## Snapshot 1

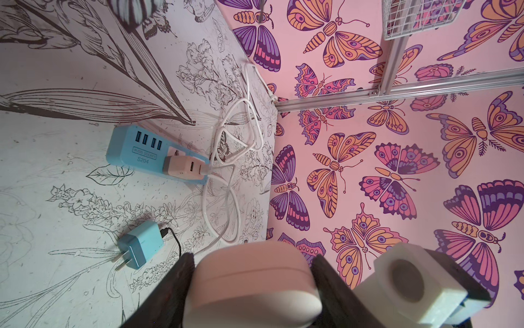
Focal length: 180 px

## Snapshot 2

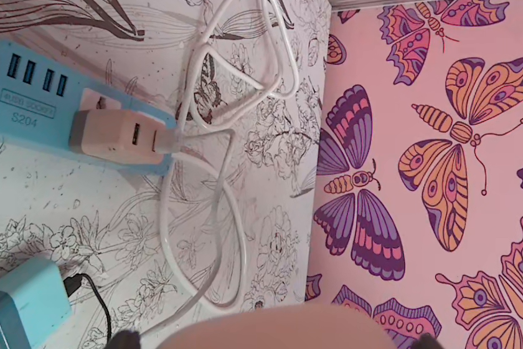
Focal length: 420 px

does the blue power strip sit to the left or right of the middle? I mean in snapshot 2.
Left

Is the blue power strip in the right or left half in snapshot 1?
Left

